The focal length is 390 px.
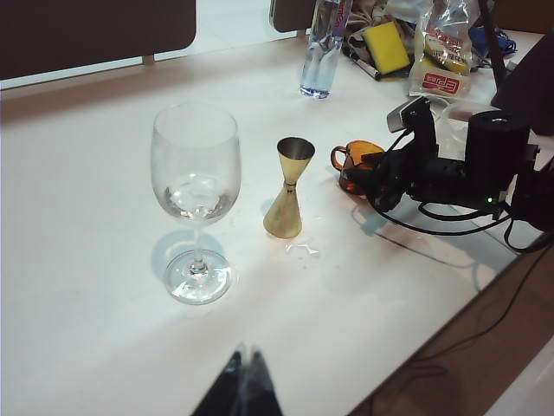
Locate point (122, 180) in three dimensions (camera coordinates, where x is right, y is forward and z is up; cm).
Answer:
(-22.0, 53.6, 3.9)

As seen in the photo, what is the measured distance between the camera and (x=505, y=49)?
1.044 m

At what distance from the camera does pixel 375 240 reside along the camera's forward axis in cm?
52.3

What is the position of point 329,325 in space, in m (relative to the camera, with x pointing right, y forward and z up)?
(0.049, 0.425, -0.126)

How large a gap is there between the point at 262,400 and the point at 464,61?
75.3 cm

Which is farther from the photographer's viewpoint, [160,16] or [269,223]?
[160,16]

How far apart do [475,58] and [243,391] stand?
0.922 m

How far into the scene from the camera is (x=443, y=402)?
97.8cm

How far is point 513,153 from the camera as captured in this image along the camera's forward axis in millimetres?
417

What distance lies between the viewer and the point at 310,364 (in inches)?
15.38

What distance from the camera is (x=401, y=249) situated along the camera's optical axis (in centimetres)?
51.9

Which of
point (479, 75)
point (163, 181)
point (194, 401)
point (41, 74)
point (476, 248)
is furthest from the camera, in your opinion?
point (479, 75)

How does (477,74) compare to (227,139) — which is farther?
(477,74)

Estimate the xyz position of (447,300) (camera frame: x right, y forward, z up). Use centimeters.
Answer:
(19.4, 47.1, -10.9)

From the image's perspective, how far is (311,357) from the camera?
39.6cm

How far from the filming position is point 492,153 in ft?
1.384

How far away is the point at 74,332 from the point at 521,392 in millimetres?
453

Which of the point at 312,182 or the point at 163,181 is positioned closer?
the point at 163,181

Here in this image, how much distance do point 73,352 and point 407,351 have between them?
12.99 inches

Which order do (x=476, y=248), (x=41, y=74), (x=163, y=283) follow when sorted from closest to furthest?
1. (x=163, y=283)
2. (x=476, y=248)
3. (x=41, y=74)

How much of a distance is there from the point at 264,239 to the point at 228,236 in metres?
0.046

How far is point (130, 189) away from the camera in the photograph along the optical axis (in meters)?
0.527
